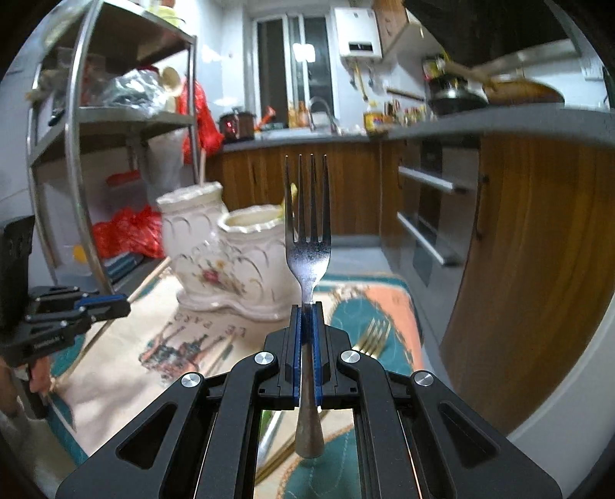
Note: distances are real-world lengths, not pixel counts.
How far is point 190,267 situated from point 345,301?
189mm

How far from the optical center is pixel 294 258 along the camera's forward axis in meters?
0.134

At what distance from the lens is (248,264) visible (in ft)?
0.717

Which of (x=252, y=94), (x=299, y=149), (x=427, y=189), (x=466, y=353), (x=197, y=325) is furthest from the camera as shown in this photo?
(x=252, y=94)

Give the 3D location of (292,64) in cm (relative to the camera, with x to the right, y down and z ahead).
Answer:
(-14.2, -177.6, 169.0)

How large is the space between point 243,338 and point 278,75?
232.4 centimetres

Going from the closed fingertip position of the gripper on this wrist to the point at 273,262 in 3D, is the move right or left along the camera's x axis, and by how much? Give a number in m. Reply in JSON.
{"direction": "left", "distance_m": 0.034}

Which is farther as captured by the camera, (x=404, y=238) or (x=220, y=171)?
(x=220, y=171)

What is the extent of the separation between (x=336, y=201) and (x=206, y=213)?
136.1cm

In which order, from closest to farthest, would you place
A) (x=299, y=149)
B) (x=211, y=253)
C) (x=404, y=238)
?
(x=211, y=253) → (x=404, y=238) → (x=299, y=149)

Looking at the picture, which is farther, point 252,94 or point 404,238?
point 252,94

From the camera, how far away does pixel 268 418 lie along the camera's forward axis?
148 millimetres

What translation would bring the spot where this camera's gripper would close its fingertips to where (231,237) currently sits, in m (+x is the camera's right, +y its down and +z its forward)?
(-0.073, -0.052, 0.088)

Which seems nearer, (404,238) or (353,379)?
(353,379)

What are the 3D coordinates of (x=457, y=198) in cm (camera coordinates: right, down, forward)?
(40.4, -15.1, 53.7)

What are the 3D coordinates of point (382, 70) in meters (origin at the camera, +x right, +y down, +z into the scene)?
(0.640, -1.579, 1.509)

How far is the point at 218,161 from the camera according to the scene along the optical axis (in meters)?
1.465

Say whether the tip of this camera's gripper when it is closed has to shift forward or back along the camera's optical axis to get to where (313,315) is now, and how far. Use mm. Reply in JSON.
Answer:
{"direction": "back", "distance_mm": 23}

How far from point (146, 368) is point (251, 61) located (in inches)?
96.57

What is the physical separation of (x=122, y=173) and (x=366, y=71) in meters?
1.950

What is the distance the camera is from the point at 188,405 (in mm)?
52

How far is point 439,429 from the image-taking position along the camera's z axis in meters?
0.043

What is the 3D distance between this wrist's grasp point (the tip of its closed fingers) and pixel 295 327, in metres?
0.034

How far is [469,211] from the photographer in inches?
18.74

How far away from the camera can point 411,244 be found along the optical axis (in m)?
0.963

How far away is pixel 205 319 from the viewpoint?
26.8 cm

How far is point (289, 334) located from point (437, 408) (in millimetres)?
64
